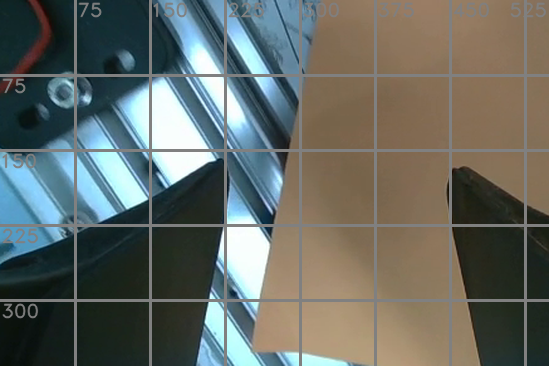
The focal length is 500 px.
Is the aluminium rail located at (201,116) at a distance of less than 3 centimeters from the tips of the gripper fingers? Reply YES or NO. NO
